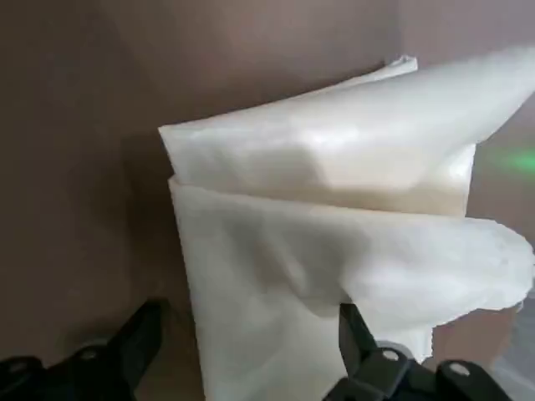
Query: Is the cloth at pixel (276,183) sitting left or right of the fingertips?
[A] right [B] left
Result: A
